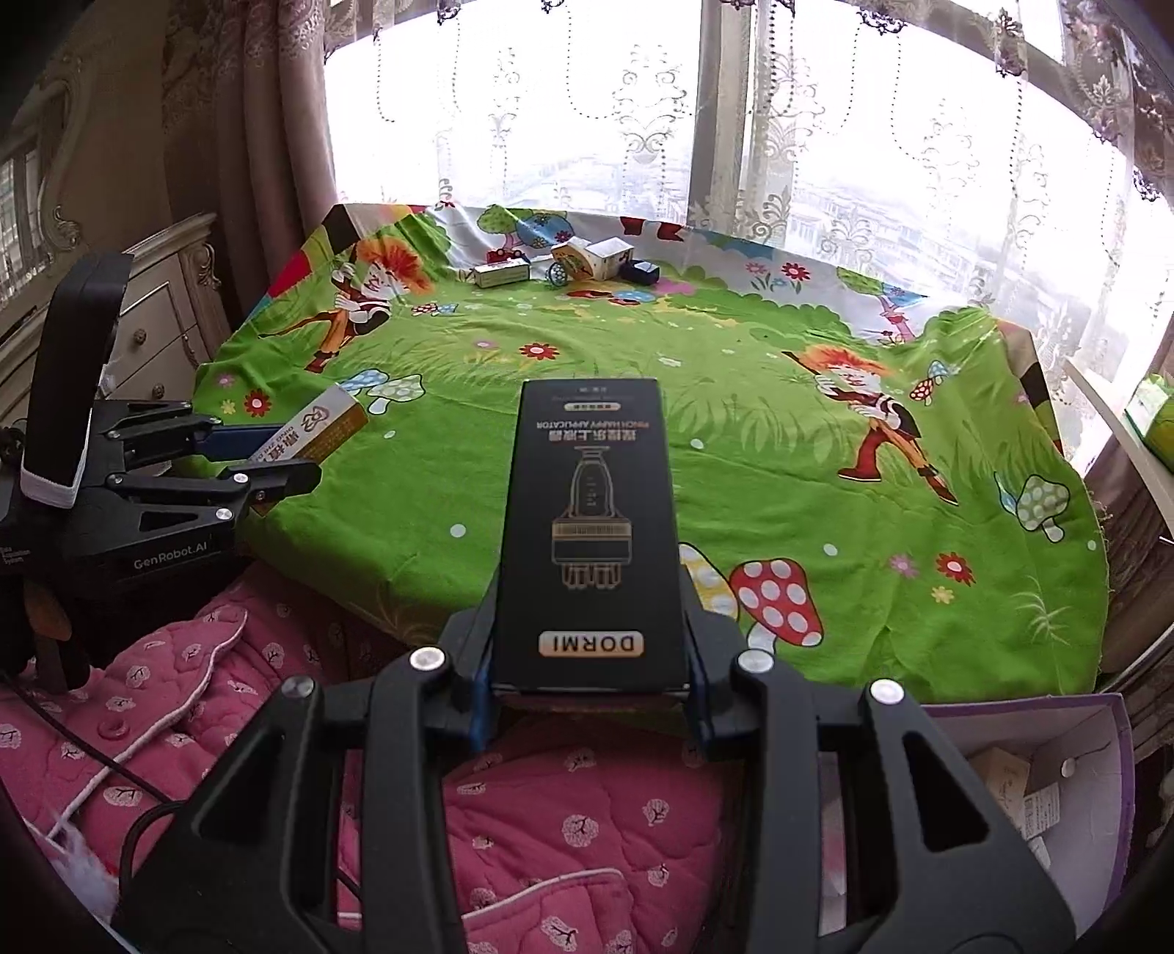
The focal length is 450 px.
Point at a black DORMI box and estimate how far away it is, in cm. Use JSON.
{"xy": [588, 614], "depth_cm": 8.4}
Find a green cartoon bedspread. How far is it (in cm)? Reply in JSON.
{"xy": [878, 498], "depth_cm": 28.6}
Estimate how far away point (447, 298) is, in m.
0.548
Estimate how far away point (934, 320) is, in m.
0.438
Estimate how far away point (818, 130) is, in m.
0.488
